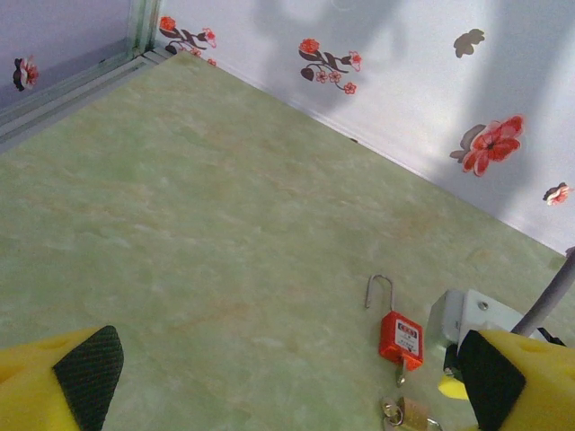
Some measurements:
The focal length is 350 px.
### Does the camera see the surface at (102, 304) from a shorter distance than the surface at (270, 332)?
yes

### How much more remote from the camera is the surface at (116, 97) than the surface at (110, 265) (m)?
My estimate is 0.151 m.

### Quick sanity check: the surface at (482, 263) more than 0.23 m out from the camera?
yes

### quick q: the surface at (68, 215) farther from cam than the surface at (559, 373)?
yes

### Any idea how far the surface at (559, 373) is from the surface at (270, 332) (m)?
Around 0.271 m.

### how far is it the surface at (110, 265) to the surface at (102, 304)
I need it in m.
Estimated: 0.037 m.

